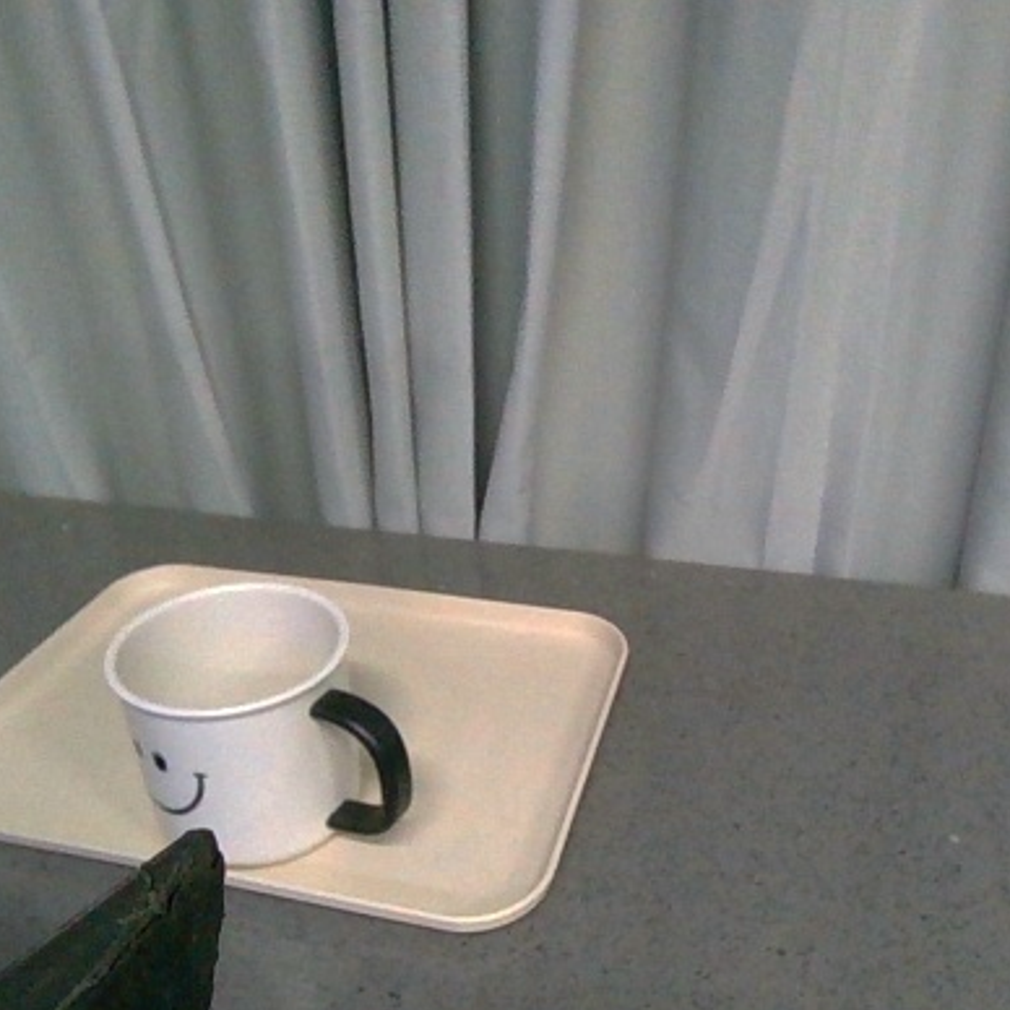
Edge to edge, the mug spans nine centimetres.
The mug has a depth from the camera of forty-five centimetres.
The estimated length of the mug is twelve centimetres.
